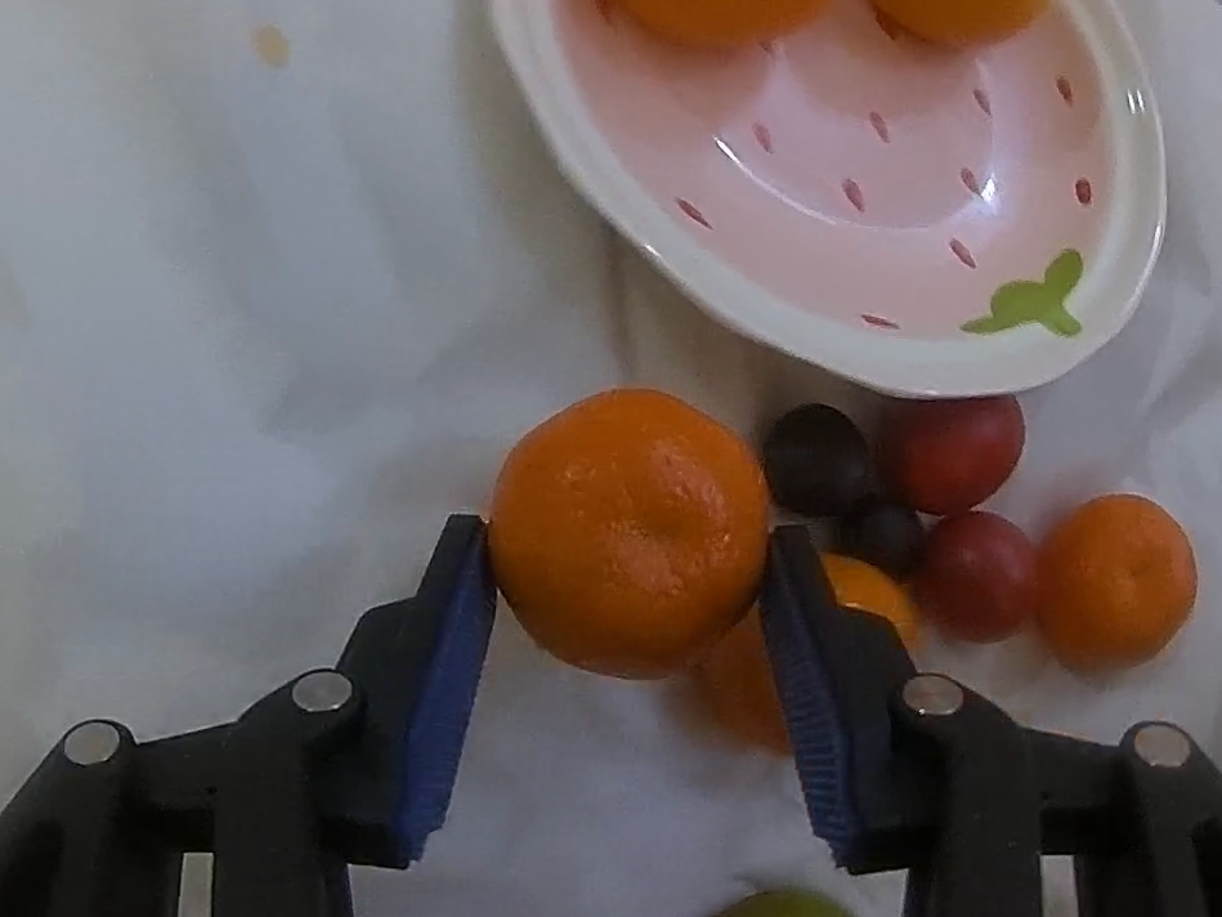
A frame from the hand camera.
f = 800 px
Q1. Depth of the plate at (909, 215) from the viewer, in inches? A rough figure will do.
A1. approx. 8 inches

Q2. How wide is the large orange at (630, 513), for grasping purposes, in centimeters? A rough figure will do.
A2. approx. 4 centimeters

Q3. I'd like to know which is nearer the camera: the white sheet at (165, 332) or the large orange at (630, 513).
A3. the large orange

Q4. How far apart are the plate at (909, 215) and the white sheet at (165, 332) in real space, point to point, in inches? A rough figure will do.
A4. approx. 7 inches

